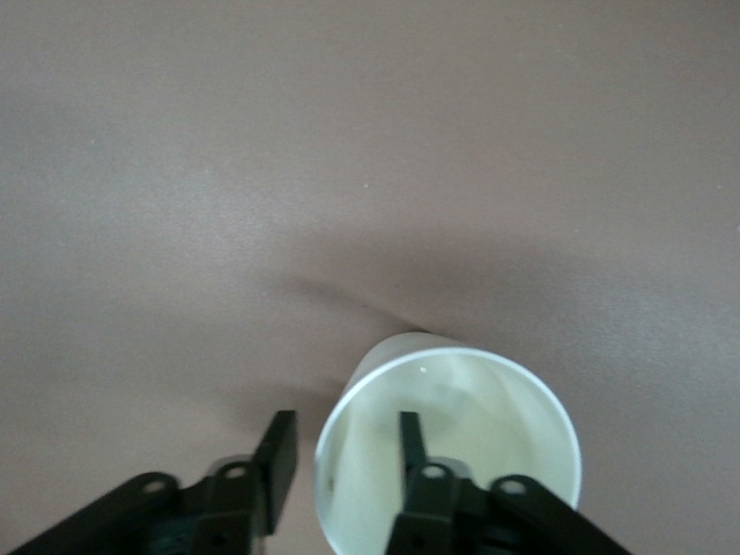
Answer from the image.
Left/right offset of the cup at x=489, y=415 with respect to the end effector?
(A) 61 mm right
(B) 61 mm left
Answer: A
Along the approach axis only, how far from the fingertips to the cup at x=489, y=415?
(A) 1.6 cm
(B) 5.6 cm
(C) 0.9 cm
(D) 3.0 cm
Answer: D
